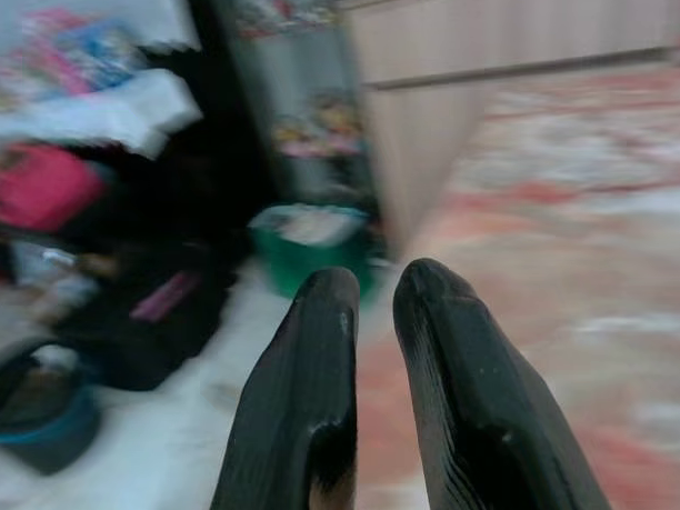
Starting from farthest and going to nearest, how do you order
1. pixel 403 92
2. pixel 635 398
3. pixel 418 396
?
pixel 403 92
pixel 635 398
pixel 418 396

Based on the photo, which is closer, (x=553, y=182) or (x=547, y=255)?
(x=547, y=255)

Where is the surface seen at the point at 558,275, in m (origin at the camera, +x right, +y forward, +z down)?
(0.146, 0.298, 0.013)

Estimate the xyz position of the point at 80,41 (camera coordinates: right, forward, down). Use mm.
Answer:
(-548, 953, -451)

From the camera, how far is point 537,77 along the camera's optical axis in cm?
85.3

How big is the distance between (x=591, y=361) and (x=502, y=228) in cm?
14.4

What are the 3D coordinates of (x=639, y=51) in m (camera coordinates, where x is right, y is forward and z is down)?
(0.556, 0.822, -0.377)

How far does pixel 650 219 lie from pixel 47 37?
1.14m

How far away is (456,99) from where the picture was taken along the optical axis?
925 mm

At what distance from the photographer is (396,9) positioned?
889 millimetres

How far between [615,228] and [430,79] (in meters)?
0.69

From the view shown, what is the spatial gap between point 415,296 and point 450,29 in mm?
922

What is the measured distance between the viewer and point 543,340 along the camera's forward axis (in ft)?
0.84

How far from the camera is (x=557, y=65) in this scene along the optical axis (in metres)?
0.84

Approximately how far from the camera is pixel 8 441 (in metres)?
0.98

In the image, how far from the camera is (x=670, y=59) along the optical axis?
2.690 ft

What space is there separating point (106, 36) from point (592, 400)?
111.0 centimetres

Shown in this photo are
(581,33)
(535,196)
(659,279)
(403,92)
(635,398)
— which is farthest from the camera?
(403,92)

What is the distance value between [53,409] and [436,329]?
48.38 inches

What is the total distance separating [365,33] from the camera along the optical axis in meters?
0.94

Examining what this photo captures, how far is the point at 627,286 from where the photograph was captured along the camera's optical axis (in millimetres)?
277

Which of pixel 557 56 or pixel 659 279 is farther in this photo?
pixel 557 56

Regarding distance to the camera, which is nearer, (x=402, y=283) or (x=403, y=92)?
(x=402, y=283)
